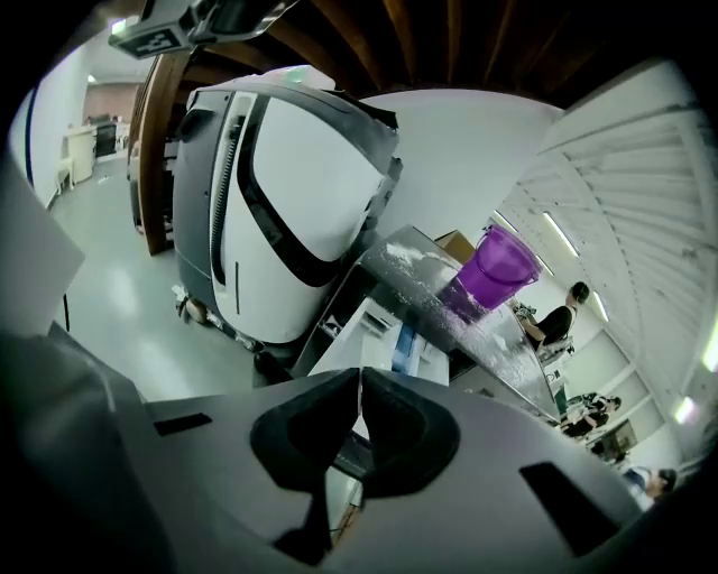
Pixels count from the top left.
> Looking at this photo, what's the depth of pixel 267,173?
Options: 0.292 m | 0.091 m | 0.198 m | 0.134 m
0.292 m
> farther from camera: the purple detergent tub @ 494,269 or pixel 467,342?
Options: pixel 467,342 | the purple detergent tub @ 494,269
the purple detergent tub @ 494,269
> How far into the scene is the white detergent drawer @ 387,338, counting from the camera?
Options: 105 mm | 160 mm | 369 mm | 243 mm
243 mm
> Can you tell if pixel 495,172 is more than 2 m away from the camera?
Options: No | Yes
No
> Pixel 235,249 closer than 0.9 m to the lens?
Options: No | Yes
Yes
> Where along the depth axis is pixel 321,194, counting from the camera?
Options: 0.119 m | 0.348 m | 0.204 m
0.348 m
